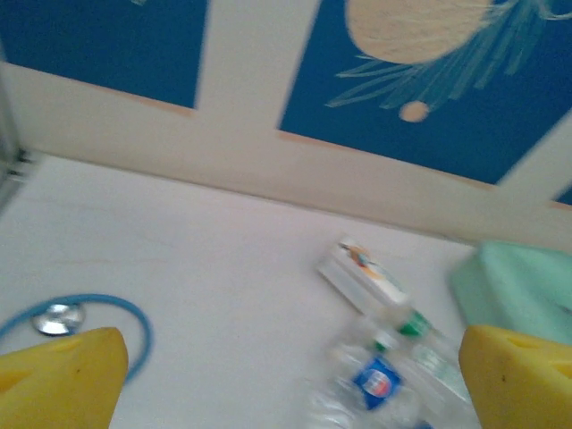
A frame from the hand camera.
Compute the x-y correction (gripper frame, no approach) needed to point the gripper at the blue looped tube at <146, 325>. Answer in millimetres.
left by 169 millimetres; down by 225 millimetres
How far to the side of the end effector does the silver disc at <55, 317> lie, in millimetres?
left by 259 millimetres
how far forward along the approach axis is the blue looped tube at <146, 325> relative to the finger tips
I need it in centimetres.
24.4 centimetres
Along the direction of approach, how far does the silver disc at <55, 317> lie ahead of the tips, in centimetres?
22.7 centimetres
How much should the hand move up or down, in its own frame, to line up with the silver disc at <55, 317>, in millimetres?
down by 199 millimetres
